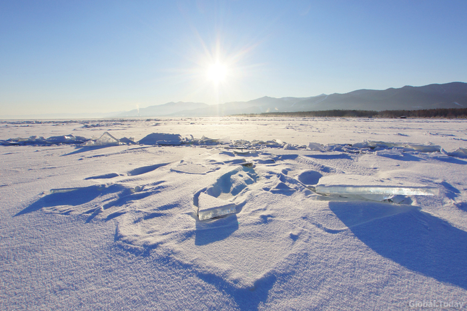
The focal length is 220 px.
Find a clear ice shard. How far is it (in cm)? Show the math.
Pixel: (376, 190)
Endpoints: (315, 189), (439, 191)
Size in pixels = √((439 - 315)² + (191 - 189)²) = 124 px
Real size ≈ 130.0 cm
Distance = focal length × real size / size in pixels = 220 × 130.0 / 124 = 230.6 cm
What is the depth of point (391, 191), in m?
2.28
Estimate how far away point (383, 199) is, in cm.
234.6
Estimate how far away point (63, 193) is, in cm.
260.2
